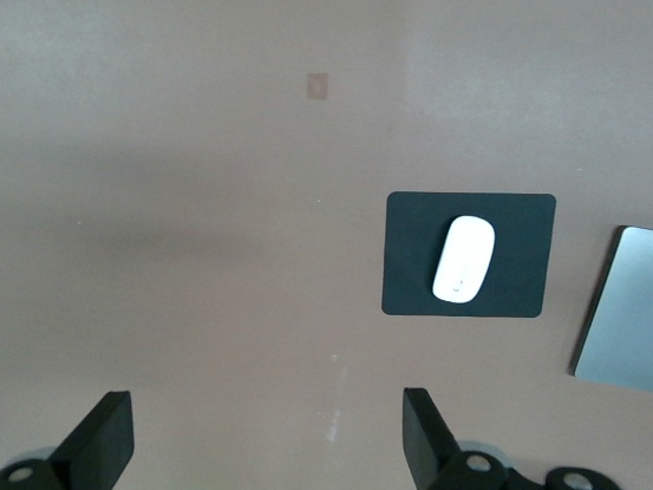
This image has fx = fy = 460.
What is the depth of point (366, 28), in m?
0.52
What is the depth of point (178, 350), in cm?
62.2
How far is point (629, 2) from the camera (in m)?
0.51
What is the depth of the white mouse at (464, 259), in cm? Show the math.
Actual size ~ 11.0 cm
Edges: (452, 301), (477, 218)
Apparent size = sqrt((477 - 452)**2 + (301 - 218)**2) = 87 px
Distance = focal length * actual size / apparent size = 460 * 11.0 / 87 = 58.2 cm
